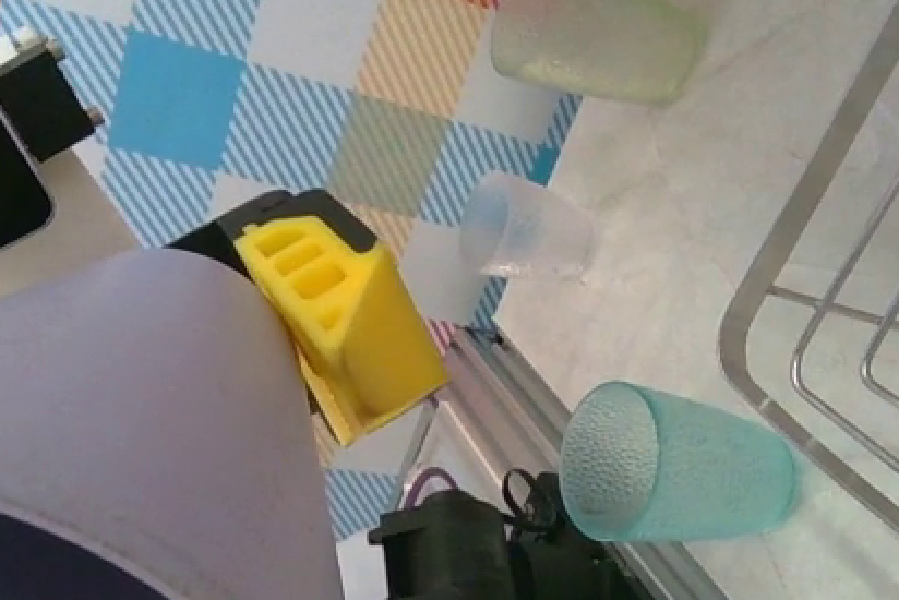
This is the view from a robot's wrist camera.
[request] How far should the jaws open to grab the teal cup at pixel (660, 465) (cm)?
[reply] 7
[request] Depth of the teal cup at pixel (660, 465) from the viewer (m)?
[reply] 0.38
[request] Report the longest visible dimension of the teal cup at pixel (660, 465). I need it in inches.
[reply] 4
